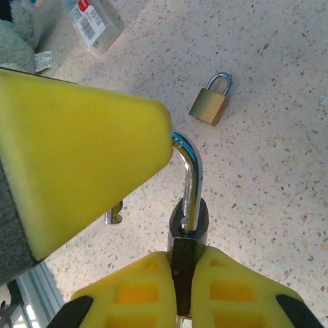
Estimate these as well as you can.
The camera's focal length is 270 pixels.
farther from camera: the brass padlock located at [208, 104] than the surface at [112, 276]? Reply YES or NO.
YES

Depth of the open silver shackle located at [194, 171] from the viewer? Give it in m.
0.075 meters

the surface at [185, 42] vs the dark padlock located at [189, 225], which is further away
the surface at [185, 42]

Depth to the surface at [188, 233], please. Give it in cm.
8.0 centimeters

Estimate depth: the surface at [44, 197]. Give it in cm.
4.9 centimeters

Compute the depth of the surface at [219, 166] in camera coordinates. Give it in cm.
20.4 centimeters

